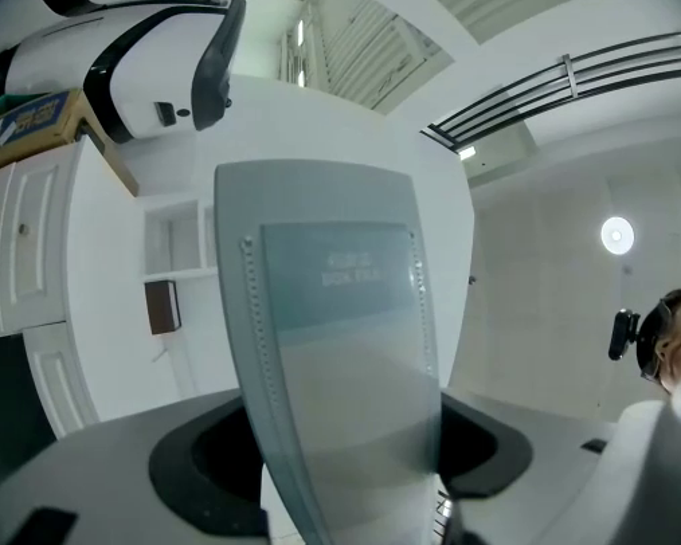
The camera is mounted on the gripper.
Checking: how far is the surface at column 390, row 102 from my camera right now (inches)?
approximately 58 inches
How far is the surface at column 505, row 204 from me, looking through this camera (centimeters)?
approximately 290 centimeters
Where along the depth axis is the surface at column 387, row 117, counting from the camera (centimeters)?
approximately 155 centimeters
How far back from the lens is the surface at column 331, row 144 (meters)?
approximately 1.25 meters
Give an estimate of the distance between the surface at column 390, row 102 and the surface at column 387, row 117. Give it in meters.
approximately 0.13 meters
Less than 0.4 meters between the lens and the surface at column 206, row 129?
no
